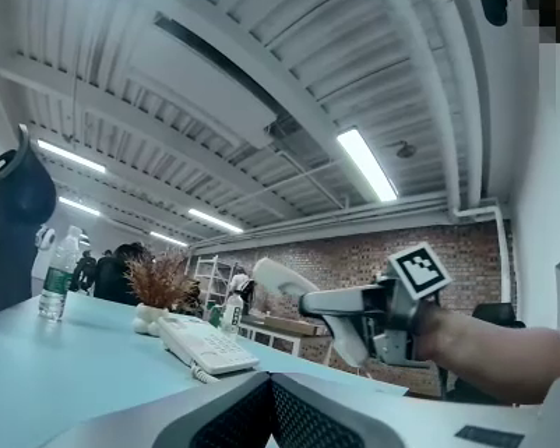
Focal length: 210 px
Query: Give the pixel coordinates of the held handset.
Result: (284, 282)
